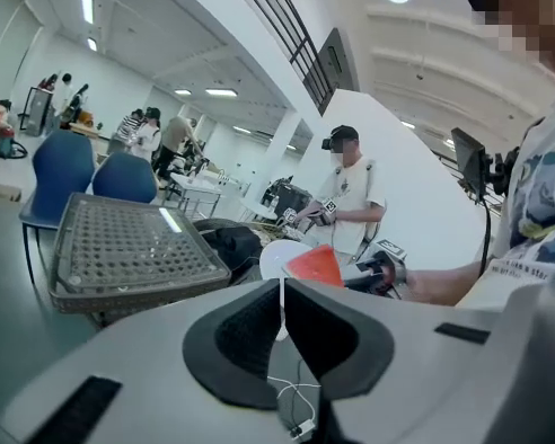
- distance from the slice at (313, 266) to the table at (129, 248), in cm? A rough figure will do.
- Roughly 68 cm in a straight line.
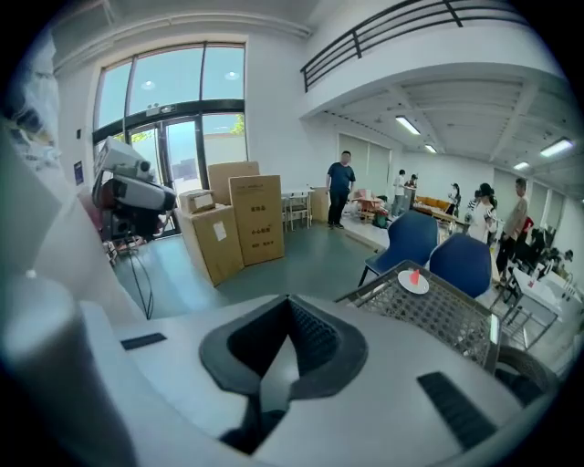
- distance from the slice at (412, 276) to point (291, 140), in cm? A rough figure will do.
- Roughly 332 cm in a straight line.
